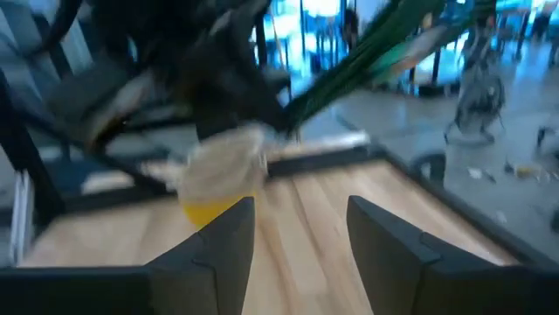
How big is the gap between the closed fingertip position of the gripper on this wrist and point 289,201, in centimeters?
45.4

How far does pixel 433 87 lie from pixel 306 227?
4532 mm

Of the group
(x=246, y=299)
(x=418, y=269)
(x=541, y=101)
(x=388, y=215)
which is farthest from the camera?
(x=541, y=101)

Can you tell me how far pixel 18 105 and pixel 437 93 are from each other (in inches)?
188.04

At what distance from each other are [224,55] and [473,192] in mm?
2353

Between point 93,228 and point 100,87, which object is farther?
point 93,228

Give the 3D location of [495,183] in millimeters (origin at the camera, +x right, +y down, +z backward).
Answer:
(1624, 174, -2089)

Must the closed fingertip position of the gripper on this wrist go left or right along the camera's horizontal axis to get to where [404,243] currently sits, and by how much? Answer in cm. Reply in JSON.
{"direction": "right", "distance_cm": 2.1}

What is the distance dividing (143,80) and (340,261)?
13.88 inches

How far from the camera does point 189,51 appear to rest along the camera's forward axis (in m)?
0.161

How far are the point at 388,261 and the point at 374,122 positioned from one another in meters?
3.810

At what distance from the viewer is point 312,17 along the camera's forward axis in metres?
4.038

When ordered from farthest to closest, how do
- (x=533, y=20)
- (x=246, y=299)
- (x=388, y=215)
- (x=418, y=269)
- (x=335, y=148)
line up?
(x=533, y=20) → (x=335, y=148) → (x=246, y=299) → (x=388, y=215) → (x=418, y=269)

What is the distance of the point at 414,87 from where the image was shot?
4386 mm

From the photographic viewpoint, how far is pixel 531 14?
162.33 inches

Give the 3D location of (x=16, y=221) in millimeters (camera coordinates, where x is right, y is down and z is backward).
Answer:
(-464, 110, -501)

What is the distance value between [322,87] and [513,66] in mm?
5761

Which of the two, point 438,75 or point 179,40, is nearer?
point 179,40

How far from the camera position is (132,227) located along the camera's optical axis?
0.532m

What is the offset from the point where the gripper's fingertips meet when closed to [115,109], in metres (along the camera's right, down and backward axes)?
(-0.101, -0.046, -0.049)

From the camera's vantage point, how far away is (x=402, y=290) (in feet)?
0.229

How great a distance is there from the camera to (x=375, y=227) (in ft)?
0.270

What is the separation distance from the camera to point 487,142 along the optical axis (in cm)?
273.5

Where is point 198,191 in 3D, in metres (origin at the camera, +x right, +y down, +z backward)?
(-0.121, 0.048, -0.440)

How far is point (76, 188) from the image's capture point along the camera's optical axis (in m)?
0.657

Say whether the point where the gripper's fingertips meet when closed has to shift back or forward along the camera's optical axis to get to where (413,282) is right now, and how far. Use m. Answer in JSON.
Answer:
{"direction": "back", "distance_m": 0.044}

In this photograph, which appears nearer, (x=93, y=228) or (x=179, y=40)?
(x=179, y=40)
